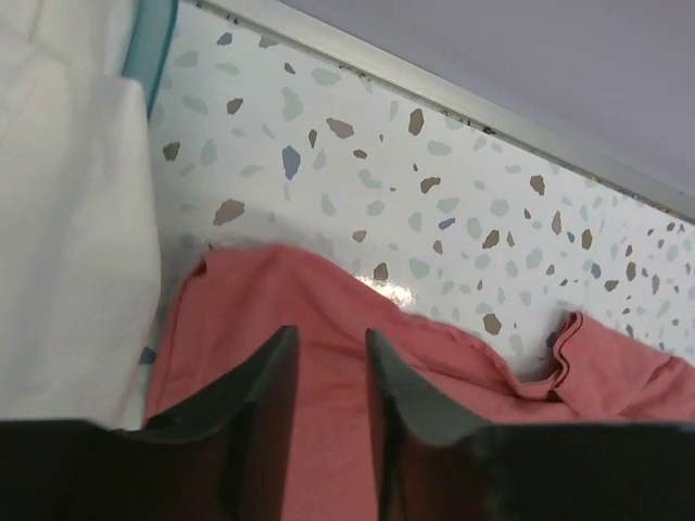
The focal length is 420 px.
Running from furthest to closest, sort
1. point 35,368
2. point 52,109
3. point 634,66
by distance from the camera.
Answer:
point 634,66
point 52,109
point 35,368

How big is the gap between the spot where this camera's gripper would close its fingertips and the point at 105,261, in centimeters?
9.6

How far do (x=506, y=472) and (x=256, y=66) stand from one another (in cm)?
29.0

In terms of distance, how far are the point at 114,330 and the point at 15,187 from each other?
96 mm

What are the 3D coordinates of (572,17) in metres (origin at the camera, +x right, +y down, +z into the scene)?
(0.131, -0.148, 0.251)

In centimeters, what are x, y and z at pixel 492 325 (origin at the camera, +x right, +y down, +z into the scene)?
(11.5, 5.1, 35.4)

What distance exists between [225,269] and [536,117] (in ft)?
0.92

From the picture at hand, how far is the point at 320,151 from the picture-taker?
0.29 metres

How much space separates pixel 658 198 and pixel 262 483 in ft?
1.58

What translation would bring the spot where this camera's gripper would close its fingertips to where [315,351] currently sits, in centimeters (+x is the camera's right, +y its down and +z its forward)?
(-1.9, 3.6, 14.6)

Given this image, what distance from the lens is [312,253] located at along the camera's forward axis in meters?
0.28

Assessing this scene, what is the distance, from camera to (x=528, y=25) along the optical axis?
0.26 meters

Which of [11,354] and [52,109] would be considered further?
[52,109]

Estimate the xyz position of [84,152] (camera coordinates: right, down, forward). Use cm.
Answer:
(-11.1, -4.6, 17.2)

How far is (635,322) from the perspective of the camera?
42.3cm

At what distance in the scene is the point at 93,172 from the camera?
0.17 m

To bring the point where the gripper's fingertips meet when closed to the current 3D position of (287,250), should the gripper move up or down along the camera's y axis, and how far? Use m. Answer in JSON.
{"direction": "up", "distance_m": 0.033}

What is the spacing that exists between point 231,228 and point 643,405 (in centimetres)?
42.1

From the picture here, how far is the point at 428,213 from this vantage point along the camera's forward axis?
12.81 inches

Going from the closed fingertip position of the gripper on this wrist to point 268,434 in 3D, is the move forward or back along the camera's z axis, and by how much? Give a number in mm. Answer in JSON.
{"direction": "back", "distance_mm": 47}

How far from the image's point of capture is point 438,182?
0.33 meters

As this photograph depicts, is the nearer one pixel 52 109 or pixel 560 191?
pixel 52 109

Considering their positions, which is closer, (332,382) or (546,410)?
(332,382)

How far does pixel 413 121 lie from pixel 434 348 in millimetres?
174

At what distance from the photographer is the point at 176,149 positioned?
10.11 inches

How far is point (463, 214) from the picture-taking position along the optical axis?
0.34 m

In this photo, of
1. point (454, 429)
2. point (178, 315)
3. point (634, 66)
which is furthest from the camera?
point (634, 66)
